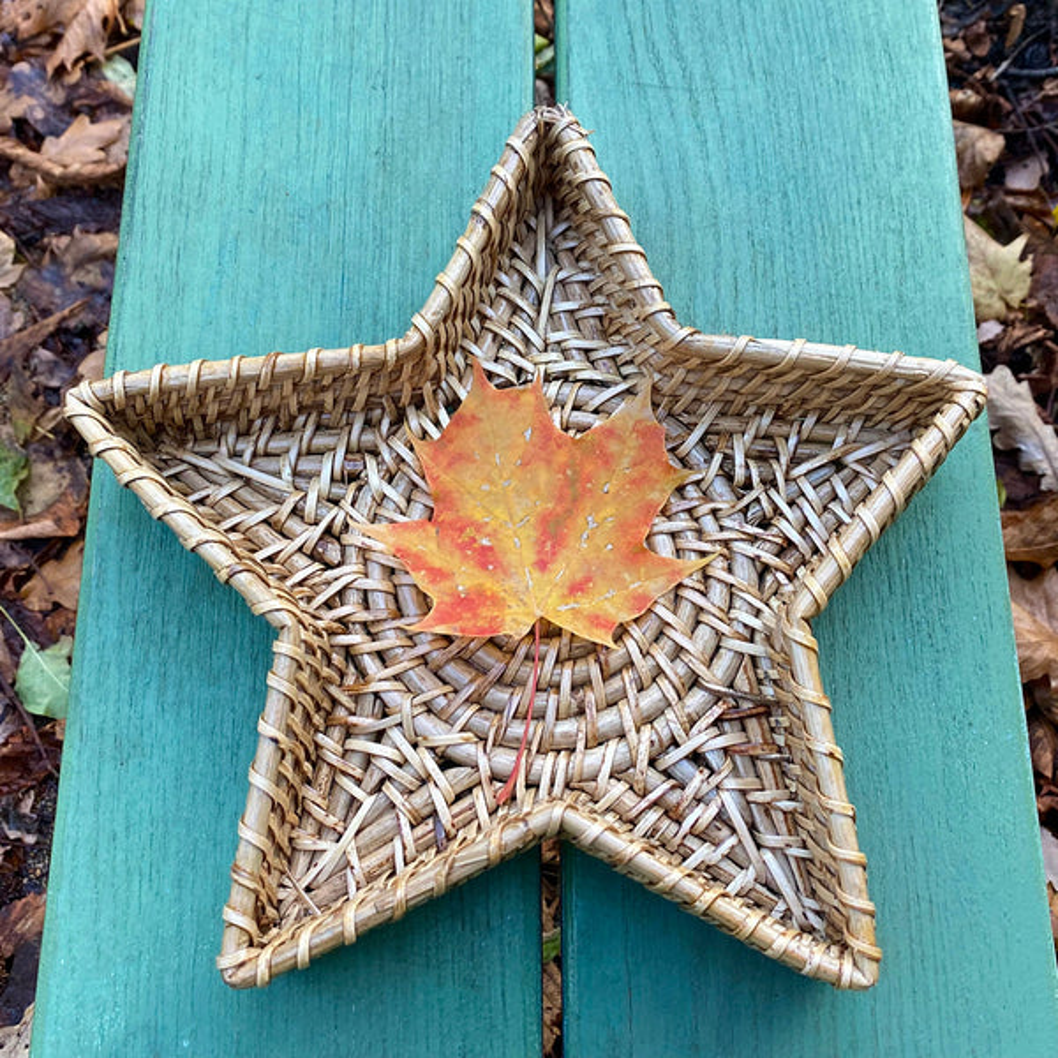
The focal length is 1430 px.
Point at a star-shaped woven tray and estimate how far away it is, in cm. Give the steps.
Location: (603, 723)
Endpoints: (67, 413), (829, 709)
Span in pixels = √((829 − 67)² + (709 − 413)²) = 817 px
Real span ≈ 27.2 cm
Depth = focal length × real span ÷ span in pixels = 1430 × 27.2 ÷ 817 = 47.6 cm
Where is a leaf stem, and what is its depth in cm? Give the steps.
Location: (528, 720)
Endpoints: (506, 799), (538, 618)
Span in pixels = √((538 − 506)² + (799 − 618)²) = 184 px
Real span ≈ 5.9 cm
Depth = focal length × real span ÷ span in pixels = 1430 × 5.9 ÷ 184 = 45.9 cm
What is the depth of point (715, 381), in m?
0.489
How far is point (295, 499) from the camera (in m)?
0.489
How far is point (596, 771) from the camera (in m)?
0.466
